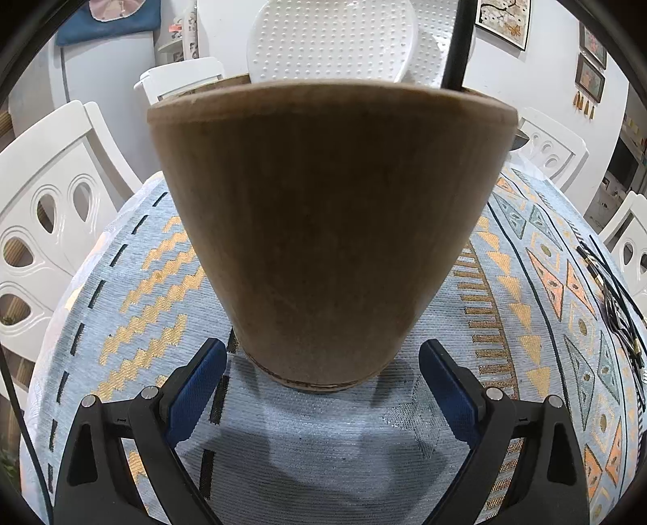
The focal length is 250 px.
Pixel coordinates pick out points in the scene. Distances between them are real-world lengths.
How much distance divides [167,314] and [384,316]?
0.462 feet

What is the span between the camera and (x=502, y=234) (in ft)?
0.69

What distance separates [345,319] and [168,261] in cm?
16.4

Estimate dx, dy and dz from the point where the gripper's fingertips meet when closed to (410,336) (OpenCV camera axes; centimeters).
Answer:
(5.4, 0.4, 1.0)

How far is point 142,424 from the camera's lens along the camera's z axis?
0.05 meters

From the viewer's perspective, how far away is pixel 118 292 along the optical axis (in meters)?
0.15

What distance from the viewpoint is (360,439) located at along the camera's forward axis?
0.10 metres

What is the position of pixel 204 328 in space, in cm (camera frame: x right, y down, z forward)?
(-7.1, 3.5, 13.8)

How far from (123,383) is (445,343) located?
7.95 inches

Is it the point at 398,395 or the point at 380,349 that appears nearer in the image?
the point at 380,349

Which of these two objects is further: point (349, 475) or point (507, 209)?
point (507, 209)

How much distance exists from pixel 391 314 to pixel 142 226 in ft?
0.77

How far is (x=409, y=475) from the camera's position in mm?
88

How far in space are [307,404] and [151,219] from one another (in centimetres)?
21.7

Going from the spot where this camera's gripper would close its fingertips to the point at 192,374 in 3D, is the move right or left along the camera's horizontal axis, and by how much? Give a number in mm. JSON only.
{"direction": "left", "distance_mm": 50}

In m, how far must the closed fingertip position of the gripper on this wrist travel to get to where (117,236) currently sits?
0.21

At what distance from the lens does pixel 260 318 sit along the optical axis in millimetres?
70

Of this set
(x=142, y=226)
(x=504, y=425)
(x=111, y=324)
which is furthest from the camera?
(x=142, y=226)

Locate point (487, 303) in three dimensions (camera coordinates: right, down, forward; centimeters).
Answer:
(12.4, 2.4, 15.6)

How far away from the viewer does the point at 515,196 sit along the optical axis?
27.3cm

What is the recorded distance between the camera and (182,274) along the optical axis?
162 mm

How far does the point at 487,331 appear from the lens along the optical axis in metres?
0.14

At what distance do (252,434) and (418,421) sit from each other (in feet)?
0.28

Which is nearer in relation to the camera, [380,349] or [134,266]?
[380,349]

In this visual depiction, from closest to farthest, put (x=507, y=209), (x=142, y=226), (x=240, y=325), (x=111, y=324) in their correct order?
(x=240, y=325), (x=111, y=324), (x=142, y=226), (x=507, y=209)

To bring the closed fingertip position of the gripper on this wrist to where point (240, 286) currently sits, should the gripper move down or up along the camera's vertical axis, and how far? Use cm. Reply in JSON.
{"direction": "up", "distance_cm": 3.1}

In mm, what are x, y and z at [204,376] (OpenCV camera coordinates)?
(-49, 44, 91)
